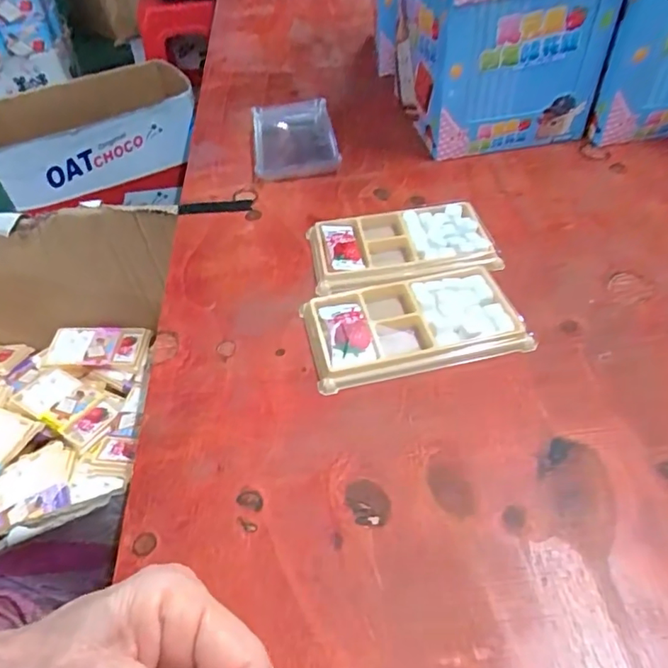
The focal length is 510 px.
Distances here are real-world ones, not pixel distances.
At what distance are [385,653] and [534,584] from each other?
7.3 cm

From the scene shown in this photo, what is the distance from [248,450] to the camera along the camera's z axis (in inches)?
11.58

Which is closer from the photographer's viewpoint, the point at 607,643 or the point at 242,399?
the point at 607,643

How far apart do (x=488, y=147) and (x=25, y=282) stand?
2.147ft

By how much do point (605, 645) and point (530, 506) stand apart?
0.064 metres

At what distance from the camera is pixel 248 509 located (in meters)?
0.264

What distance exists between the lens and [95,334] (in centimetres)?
71.6

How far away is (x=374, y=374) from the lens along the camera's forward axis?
0.314 m

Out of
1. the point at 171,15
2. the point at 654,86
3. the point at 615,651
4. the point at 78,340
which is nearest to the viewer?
the point at 615,651

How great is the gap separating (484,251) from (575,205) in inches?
4.85

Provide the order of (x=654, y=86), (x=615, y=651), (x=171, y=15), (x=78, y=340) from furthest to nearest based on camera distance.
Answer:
1. (x=171, y=15)
2. (x=78, y=340)
3. (x=654, y=86)
4. (x=615, y=651)

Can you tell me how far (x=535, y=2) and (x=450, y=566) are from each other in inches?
16.37

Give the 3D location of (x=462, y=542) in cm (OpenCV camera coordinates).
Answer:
(6.2, 10.1, 24.5)

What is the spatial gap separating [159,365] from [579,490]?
26.2cm

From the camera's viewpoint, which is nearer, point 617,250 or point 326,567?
point 326,567

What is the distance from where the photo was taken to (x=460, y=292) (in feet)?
1.150

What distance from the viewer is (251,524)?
0.258m

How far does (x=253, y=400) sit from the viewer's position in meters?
0.319

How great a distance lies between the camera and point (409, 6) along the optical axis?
51.4cm

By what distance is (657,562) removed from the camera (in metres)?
0.233

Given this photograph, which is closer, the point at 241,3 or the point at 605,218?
the point at 605,218

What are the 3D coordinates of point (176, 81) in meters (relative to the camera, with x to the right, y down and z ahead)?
(-0.501, -0.797, 1.617)

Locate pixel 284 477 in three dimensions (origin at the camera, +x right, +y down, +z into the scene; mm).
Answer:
(-28, 80, 278)
